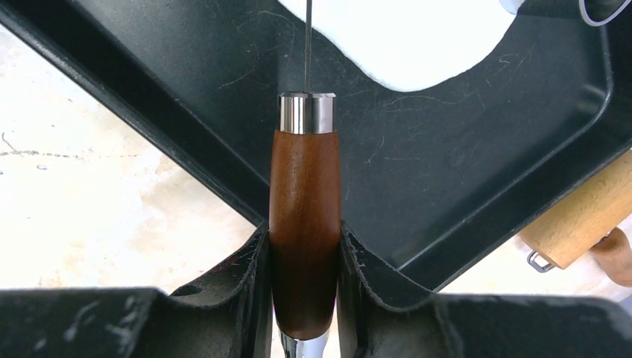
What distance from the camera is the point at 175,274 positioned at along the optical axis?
196mm

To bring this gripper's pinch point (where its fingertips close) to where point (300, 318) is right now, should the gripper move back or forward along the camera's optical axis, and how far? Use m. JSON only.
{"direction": "back", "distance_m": 0.032}

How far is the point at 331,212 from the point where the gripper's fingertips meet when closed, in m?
0.037

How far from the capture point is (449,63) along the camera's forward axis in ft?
0.543

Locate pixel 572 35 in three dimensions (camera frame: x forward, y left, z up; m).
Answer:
(0.189, -0.152, 0.086)

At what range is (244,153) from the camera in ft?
0.556

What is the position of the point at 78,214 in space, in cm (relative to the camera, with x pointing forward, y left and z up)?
(16.2, 12.1, -1.7)

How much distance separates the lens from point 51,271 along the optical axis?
0.173 metres

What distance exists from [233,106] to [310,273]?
3.55 inches

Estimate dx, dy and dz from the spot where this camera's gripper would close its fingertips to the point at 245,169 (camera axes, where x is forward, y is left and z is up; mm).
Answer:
(23, 34, 27)

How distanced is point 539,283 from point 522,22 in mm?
263

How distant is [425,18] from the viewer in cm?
15.1

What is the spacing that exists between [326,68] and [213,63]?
0.054 meters

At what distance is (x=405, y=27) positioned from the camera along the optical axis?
0.151 meters

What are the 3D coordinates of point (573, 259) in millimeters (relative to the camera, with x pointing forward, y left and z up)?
(237, -192, -58)

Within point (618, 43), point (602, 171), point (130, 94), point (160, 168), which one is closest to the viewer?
point (130, 94)

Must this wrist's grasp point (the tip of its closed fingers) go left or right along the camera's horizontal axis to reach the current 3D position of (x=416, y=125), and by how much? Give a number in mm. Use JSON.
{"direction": "right", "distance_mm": 63}

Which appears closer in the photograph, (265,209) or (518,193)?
(265,209)

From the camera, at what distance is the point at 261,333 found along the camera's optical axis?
85 mm

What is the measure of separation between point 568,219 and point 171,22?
281 mm

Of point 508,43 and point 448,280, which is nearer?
point 508,43

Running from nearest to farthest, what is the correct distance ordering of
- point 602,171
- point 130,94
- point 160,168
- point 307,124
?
point 307,124, point 130,94, point 160,168, point 602,171

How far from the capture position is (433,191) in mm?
218

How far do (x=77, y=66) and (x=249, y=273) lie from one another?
3.83 inches

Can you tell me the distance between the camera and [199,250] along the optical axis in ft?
0.632

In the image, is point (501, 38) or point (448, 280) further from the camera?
point (448, 280)

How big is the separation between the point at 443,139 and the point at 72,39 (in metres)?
0.189
